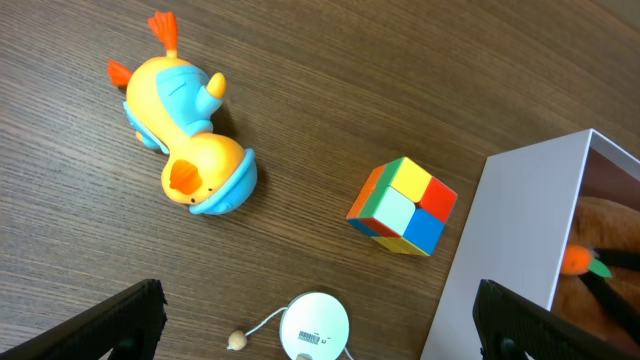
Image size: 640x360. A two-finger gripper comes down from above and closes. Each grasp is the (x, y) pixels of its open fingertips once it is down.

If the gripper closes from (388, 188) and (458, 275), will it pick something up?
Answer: No

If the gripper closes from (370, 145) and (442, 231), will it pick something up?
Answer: Yes

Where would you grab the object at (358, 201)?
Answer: [[355, 181], [419, 256]]

